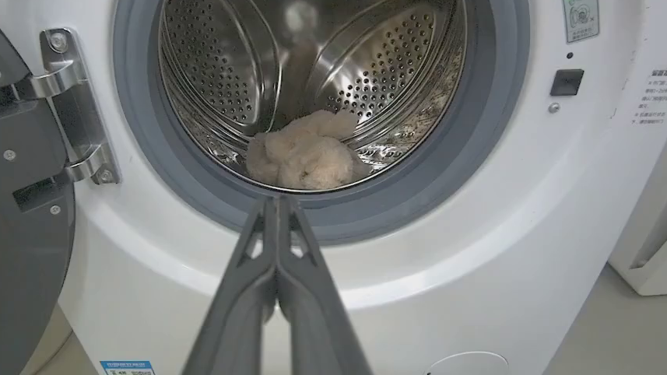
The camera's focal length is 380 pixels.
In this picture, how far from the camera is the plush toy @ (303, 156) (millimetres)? About 525 millimetres.
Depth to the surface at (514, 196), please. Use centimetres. I'd say 40.0 centimetres.
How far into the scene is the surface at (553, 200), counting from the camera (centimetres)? Roughly 38.5 centimetres.
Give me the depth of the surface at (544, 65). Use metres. Maybe 0.331 metres.
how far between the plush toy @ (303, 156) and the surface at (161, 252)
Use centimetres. Roughly 22.5 centimetres in a straight line.
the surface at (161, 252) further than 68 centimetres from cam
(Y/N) N
